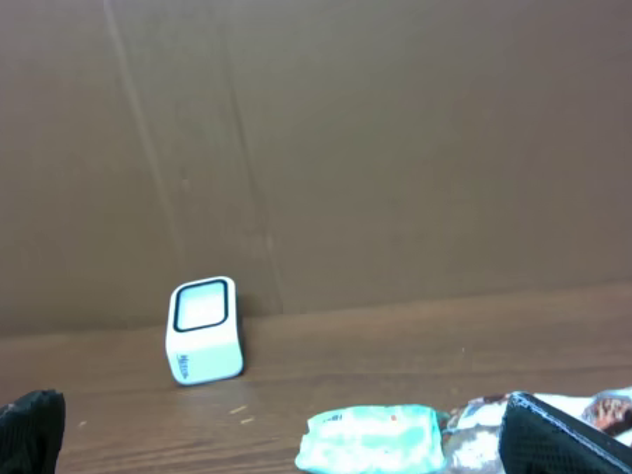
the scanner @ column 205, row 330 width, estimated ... 9 centimeters.
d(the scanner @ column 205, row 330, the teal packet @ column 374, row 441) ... 25 centimeters.
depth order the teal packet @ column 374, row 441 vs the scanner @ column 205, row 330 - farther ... The scanner.
